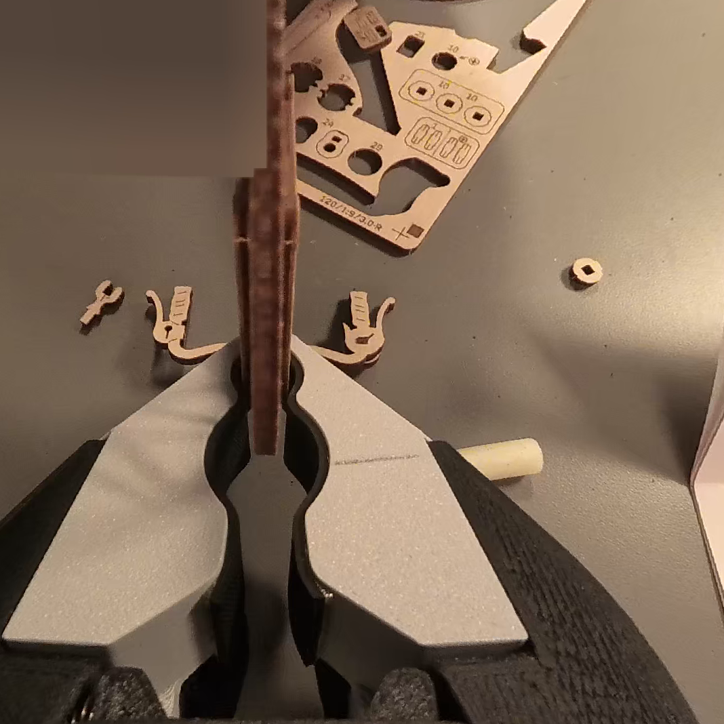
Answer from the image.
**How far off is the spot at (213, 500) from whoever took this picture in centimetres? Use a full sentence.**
Along the camera's viewing axis, the spot at (213, 500) is 8.0 centimeters out.

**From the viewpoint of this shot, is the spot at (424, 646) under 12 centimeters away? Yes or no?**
Yes

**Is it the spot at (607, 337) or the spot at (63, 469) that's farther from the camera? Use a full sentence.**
Comparing the spot at (63, 469) and the spot at (607, 337), the more distant object is the spot at (607, 337).

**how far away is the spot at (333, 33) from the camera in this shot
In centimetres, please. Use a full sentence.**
The camera sees the spot at (333, 33) at a depth of 21.7 centimeters.

